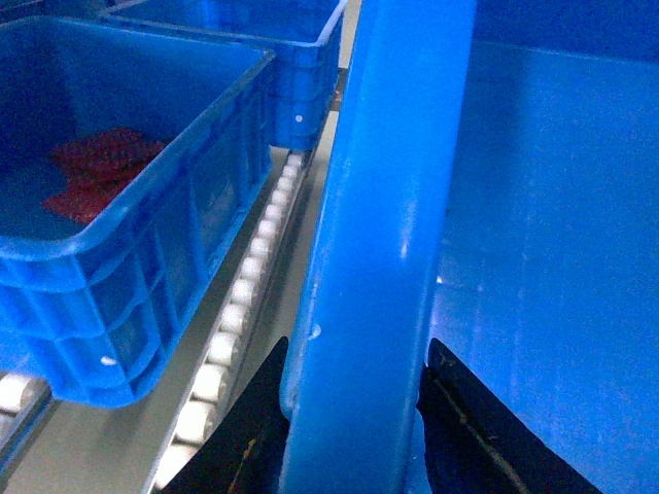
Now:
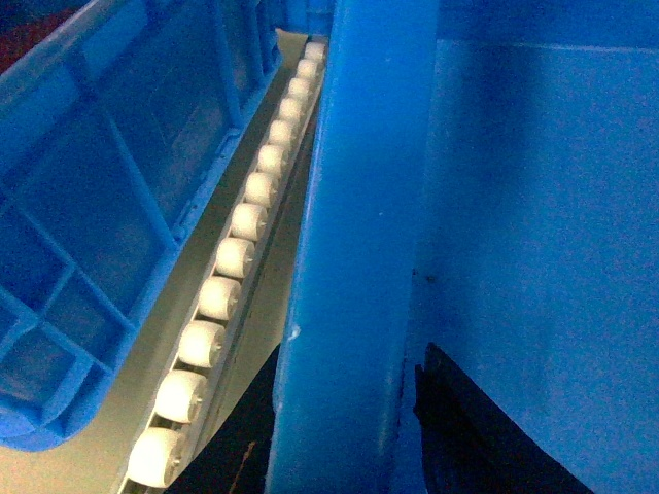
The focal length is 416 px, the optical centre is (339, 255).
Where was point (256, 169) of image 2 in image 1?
[255, 246]
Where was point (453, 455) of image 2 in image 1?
on the gripper
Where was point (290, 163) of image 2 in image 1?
[279, 242]
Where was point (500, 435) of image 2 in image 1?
on the gripper
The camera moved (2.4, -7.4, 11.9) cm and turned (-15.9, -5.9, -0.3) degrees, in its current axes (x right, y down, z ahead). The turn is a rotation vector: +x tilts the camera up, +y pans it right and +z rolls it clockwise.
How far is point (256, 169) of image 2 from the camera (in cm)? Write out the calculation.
Same point in image 1: (255, 246)
Lens distortion: small
Corrected for the turn = (255, 246) rotated by (15.9, 5.9, 0.3) degrees = (297, 127)
Parallax in y = 127 − 169 = -42 px
Pixels from centre = 127 − 255 = -128 px
Depth = (focal length × move down − pixels from centre × move ahead) / parallax = (416 × (-7.4) − (-128) × 11.9) / (-42) = (-3078.4 − (-1523.2)) / (-42) = -1555.2 / (-42) = 37.0 cm
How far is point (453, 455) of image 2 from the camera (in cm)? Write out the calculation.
Same point in image 1: it moves with the camera, so can't triangulate
Depth ≈ 7.7 cm
